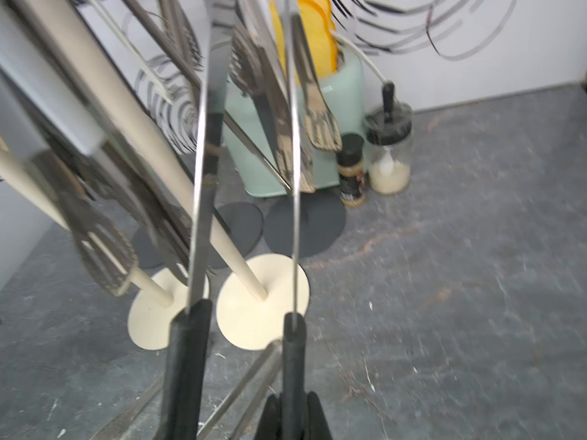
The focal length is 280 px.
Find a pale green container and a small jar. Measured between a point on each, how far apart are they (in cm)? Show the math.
Pale green container: at (343, 86), depth ≈ 36.6 cm
Small jar: at (348, 156), depth ≈ 37.8 cm
Offset in the image plane ≈ 8.2 cm
Depth offset = 37.8 - 36.6 = 1.2 cm
Total distance = √(offset in the image plane² + depth offset²) = √(8.2² + 1.2²) = 8.3 cm
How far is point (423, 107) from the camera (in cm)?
56.7
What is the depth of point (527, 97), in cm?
48.7
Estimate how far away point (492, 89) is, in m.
0.52
